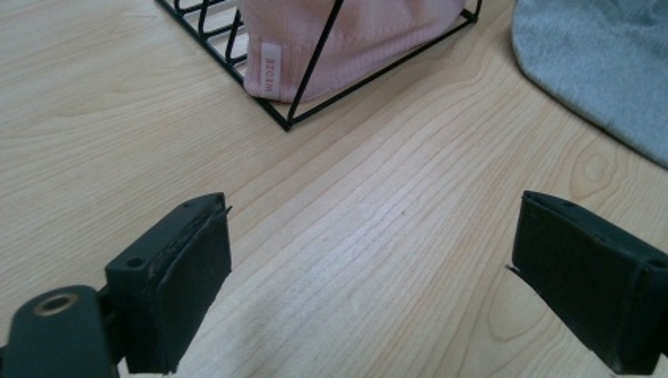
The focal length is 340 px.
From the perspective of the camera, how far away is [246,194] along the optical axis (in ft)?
0.57

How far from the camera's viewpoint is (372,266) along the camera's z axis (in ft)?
0.52

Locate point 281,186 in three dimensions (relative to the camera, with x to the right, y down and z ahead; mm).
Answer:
(-28, -1, 177)

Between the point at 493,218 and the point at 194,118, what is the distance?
0.17 meters

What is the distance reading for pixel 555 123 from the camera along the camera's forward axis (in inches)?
8.72

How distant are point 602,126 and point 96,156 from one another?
30.0 cm

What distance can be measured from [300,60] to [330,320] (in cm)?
12.8

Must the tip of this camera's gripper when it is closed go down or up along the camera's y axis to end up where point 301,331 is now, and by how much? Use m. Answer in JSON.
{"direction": "down", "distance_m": 0.052}

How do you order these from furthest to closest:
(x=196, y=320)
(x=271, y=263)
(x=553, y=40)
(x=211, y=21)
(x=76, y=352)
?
(x=553, y=40) > (x=211, y=21) > (x=271, y=263) > (x=196, y=320) > (x=76, y=352)

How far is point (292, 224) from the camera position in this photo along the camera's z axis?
167 mm

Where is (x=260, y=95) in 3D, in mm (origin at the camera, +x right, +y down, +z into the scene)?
(-42, -54, 195)

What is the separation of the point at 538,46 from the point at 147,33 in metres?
0.28

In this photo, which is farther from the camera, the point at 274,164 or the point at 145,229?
the point at 274,164

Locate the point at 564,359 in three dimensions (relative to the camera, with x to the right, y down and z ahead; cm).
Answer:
(9.9, 7.3, 14.5)

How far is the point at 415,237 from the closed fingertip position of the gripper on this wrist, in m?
0.07

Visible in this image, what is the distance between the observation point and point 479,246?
0.556ft

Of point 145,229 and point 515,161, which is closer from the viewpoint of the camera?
point 145,229

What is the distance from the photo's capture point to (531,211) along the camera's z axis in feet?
0.28

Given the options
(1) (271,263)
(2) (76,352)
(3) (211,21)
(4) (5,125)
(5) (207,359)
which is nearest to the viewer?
(2) (76,352)

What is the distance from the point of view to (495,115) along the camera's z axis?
8.64 inches

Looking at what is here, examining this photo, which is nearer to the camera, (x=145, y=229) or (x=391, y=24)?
(x=145, y=229)

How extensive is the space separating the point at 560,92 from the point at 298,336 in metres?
0.23

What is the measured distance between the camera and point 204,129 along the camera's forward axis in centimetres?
19.0

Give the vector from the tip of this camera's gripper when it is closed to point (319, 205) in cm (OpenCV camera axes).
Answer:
(-1.7, 0.1, 6.0)

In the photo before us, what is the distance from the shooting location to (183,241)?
0.07m

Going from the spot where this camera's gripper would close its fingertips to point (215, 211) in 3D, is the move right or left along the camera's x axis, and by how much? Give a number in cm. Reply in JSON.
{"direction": "left", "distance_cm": 4.0}

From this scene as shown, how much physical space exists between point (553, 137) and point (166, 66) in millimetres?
248
